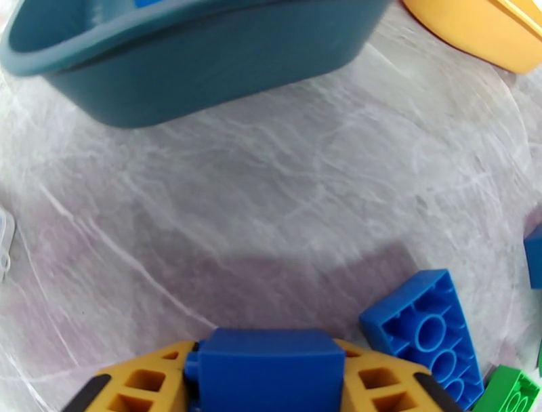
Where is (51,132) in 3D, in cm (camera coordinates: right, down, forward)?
(-10.9, -4.1, 11.0)

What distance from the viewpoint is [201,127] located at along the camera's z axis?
110mm

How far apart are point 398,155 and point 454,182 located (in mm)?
33

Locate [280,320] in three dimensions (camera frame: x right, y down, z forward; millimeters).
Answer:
(6, 38, 97)

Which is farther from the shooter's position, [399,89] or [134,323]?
[399,89]

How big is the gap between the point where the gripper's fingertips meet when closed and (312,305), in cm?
2.3

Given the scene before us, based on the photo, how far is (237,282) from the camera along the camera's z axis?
3.90 inches

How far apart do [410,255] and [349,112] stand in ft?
0.213

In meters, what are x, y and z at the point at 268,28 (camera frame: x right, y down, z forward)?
(0.001, -0.049, 0.064)

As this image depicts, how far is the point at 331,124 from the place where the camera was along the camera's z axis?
11.2 cm

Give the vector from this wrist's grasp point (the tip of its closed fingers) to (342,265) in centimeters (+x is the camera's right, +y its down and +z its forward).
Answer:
(2.7, -2.9, 1.1)

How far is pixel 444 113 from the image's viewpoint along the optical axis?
0.382ft

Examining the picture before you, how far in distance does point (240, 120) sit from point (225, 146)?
13mm

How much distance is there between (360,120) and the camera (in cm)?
11.3

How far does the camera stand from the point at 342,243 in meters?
0.103

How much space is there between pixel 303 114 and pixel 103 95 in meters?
0.078

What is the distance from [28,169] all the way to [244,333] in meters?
0.133

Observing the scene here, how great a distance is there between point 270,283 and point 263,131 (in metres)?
0.058

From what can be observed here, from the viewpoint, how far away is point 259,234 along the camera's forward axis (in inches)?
4.05

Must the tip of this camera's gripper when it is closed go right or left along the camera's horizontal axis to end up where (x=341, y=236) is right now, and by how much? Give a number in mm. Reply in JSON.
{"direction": "right", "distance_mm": 27}

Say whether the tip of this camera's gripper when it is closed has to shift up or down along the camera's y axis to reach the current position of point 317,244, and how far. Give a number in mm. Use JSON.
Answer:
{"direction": "up", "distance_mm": 37}

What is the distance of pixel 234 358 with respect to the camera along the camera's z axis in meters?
0.064

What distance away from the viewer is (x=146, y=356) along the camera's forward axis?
74mm
